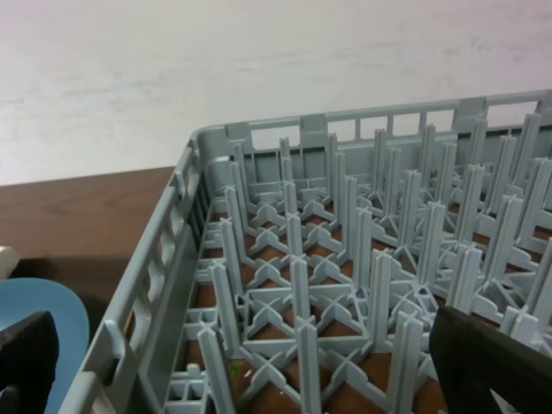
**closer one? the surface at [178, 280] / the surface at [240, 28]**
the surface at [178, 280]

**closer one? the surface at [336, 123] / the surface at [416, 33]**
the surface at [336, 123]

